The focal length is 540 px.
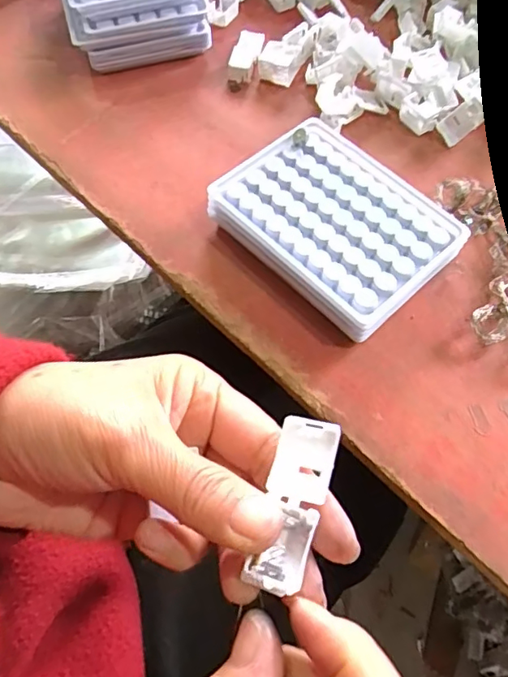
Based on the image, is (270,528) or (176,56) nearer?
(270,528)

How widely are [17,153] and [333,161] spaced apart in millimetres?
628

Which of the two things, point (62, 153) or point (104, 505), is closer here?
point (104, 505)

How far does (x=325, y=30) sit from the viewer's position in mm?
421

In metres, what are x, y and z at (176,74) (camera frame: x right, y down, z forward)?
(-0.060, -0.204, 0.414)

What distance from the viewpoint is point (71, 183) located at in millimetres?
358

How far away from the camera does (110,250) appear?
72.0 cm

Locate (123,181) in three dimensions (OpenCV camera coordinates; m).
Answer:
(-0.087, -0.105, 0.358)

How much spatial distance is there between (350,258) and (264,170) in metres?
0.08

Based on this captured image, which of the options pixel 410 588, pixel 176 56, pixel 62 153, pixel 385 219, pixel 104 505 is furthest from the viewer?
pixel 410 588

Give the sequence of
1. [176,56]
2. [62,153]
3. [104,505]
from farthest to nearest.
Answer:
1. [176,56]
2. [62,153]
3. [104,505]

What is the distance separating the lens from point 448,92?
38.0 cm

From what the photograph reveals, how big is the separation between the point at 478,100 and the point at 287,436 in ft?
1.03

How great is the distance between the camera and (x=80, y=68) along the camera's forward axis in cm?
40.5

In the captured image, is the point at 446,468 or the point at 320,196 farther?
the point at 320,196

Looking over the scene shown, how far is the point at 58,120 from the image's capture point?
1.269 ft

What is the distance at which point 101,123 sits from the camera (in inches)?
15.19

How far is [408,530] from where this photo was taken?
0.74 meters

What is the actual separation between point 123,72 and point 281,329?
25.0 cm

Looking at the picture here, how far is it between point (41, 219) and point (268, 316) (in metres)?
0.58

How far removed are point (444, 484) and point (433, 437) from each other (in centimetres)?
2.4

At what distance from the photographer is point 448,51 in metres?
0.40

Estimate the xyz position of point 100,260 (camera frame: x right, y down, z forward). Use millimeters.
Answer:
(-209, -105, 728)
